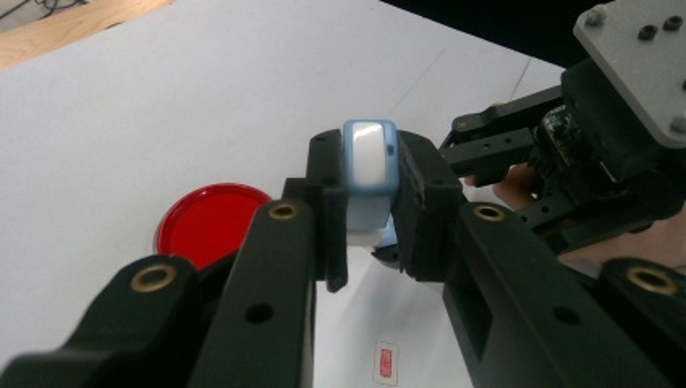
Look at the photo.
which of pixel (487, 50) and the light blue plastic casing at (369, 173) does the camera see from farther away pixel (487, 50)
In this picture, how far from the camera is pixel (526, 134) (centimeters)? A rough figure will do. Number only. 16
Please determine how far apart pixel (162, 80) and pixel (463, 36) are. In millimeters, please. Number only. 355
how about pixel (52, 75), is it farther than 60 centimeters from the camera No.
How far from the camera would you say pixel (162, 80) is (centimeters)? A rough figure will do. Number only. 32
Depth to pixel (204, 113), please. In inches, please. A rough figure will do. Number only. 12
